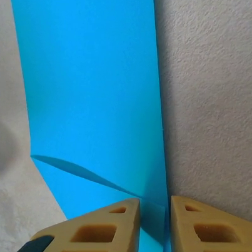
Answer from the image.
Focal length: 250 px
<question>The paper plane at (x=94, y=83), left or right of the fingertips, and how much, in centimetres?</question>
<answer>Roughly 2.7 cm to the left.</answer>
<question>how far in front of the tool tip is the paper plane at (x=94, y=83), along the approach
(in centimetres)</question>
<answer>Around 3.2 cm to go.</answer>
